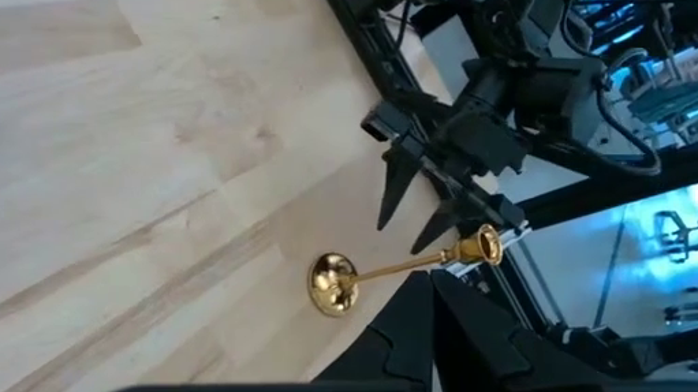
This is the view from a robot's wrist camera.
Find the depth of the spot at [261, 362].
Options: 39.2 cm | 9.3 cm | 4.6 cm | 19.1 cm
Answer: 39.2 cm
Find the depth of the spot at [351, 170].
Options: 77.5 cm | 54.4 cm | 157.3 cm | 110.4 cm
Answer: 54.4 cm
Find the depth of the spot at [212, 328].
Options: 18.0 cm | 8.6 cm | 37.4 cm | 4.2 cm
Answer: 37.4 cm
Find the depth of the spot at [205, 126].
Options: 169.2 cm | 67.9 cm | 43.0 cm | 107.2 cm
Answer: 43.0 cm
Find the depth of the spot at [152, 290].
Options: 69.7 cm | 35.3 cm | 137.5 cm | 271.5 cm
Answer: 35.3 cm
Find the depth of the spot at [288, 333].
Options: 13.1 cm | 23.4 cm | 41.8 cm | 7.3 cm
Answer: 41.8 cm
